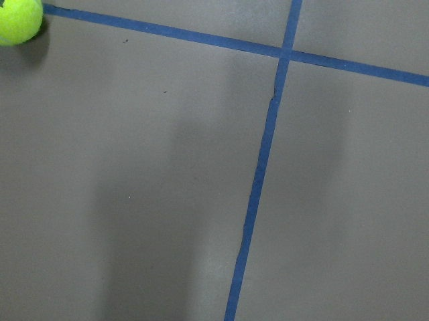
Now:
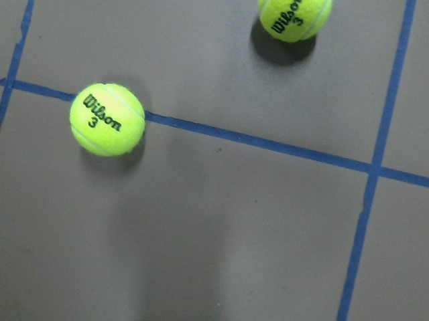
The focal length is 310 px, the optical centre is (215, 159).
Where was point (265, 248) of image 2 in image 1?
[176, 140]
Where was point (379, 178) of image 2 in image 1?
[290, 62]
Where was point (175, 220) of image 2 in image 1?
[83, 116]
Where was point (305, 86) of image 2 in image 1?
out of view
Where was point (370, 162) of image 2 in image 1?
[280, 46]
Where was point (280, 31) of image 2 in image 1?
out of view
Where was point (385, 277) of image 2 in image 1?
[299, 163]
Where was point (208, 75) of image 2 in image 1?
out of view
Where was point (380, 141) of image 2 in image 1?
[291, 24]
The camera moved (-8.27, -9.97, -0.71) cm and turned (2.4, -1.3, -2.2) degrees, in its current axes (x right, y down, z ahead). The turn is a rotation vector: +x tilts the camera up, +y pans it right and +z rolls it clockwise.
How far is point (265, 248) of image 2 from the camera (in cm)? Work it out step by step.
Same point in image 1: (176, 140)
Lens distortion: small
Corrected for the turn = (176, 140) rotated by (-2.4, 1.3, 2.2) degrees = (184, 152)
Parallax in y = 152 − 248 = -96 px
Pixels from centre = 152 − 159 = -7 px
Depth = (focal length × move down − pixels from centre × move ahead) / parallax = (310 × (-9.97) − (-7) × (-0.71)) / (-96) = (-3090.7 − 4.97) / (-96) = -3095.67 / (-96) = 32.2 cm
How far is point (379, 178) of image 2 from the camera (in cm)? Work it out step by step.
Same point in image 1: (290, 62)
Lens distortion: small
Corrected for the turn = (290, 62) rotated by (-2.4, 1.3, 2.2) degrees = (300, 79)
Parallax in y = 79 − 178 = -99 px
Pixels from centre = 79 − 159 = -80 px
Depth = (focal length × move down − pixels from centre × move ahead) / parallax = (310 × (-9.97) − (-80) × (-0.71)) / (-99) = (-3090.7 − 56.8) / (-99) = -3147.5 / (-99) = 31.8 cm
